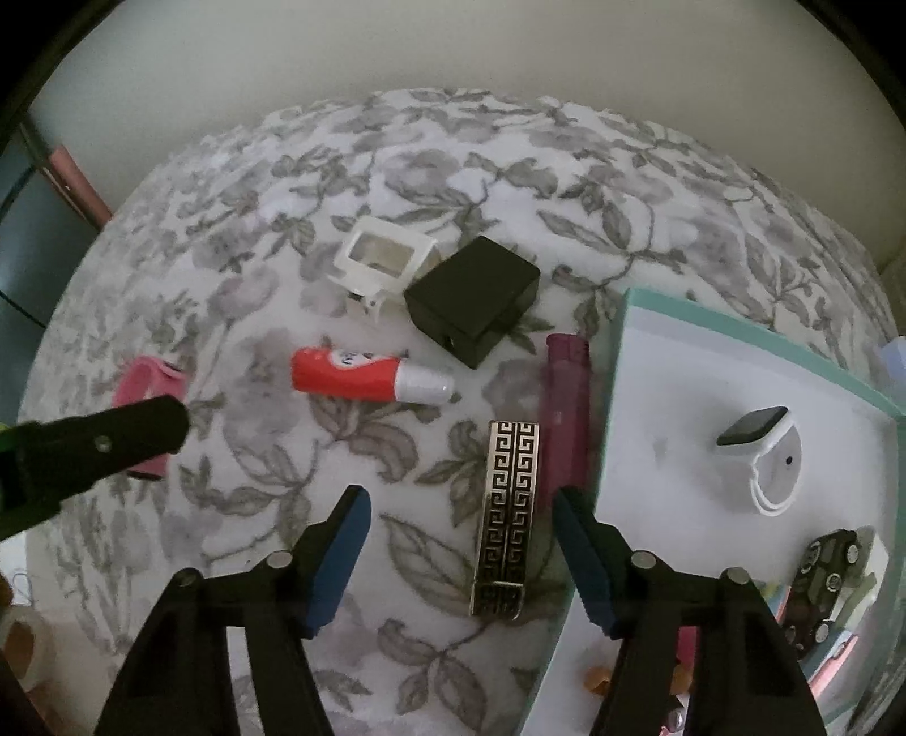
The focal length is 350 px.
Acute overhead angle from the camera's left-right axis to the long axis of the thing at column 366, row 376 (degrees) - 9 degrees
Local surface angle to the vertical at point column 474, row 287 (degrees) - 85 degrees
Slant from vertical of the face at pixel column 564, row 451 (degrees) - 74 degrees
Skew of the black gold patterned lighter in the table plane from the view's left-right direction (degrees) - 83 degrees
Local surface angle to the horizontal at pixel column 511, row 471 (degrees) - 1 degree
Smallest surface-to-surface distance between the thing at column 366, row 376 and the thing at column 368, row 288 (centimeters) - 3 centimeters
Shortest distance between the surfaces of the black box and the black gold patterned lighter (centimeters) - 3 centimeters
